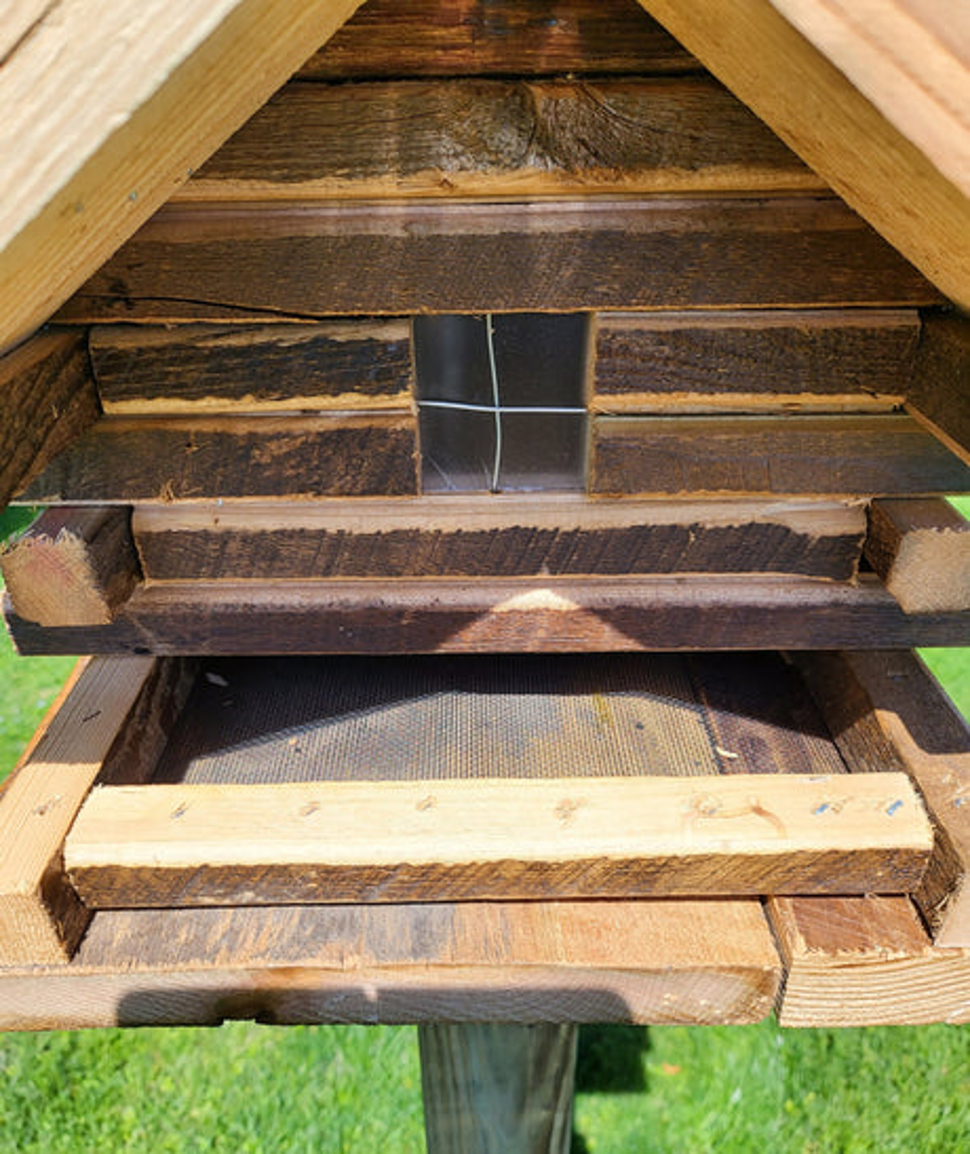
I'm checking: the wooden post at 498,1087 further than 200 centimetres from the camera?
no
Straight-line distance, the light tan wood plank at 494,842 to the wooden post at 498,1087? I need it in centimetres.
28.0 centimetres
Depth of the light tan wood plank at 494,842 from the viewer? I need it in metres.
0.578 metres
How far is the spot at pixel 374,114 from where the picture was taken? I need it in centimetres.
53.4 centimetres
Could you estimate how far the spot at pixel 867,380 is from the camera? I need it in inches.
23.4 inches
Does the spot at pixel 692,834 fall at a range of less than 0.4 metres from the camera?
no
